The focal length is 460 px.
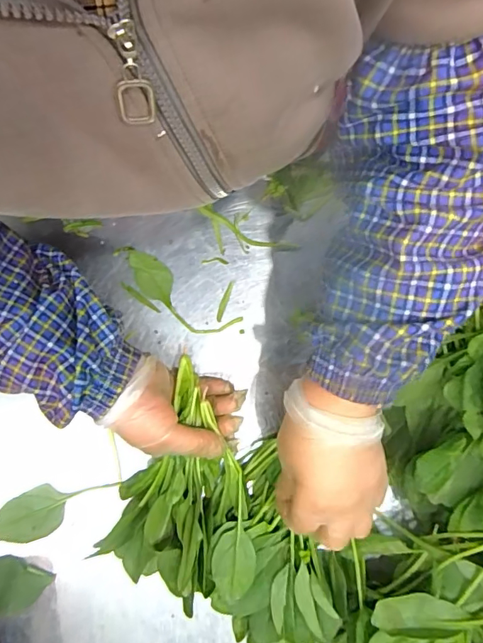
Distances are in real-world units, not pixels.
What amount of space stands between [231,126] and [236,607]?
1.278 feet

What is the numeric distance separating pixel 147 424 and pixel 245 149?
234mm

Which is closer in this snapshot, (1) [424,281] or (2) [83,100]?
(2) [83,100]

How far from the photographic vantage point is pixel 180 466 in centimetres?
40.6

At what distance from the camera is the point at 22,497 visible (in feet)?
1.405

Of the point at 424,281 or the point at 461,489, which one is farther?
the point at 461,489

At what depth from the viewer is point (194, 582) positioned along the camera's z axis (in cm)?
38.6

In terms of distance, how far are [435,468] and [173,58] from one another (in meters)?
0.362

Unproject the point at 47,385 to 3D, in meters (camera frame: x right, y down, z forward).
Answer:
(-0.148, 0.047, 0.346)

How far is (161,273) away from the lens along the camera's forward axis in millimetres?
463

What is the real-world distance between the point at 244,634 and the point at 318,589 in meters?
0.085

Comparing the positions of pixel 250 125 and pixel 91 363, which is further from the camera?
pixel 91 363

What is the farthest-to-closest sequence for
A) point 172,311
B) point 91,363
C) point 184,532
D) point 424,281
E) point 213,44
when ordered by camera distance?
1. point 172,311
2. point 184,532
3. point 91,363
4. point 424,281
5. point 213,44

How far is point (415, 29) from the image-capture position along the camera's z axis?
23.0cm

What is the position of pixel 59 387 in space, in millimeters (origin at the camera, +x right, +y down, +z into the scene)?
(-139, 48, 346)

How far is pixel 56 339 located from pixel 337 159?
0.816ft

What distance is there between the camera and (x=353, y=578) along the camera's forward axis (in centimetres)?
43.7

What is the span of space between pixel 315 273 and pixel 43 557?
14.51 inches

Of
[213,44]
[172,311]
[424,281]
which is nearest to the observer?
[213,44]

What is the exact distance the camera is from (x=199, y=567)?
0.389 metres

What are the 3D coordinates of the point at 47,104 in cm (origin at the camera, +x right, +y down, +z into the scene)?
(-8.7, -9.7, 19.4)

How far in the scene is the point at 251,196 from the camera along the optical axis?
1.566ft

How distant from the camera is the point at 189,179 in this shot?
0.249 metres
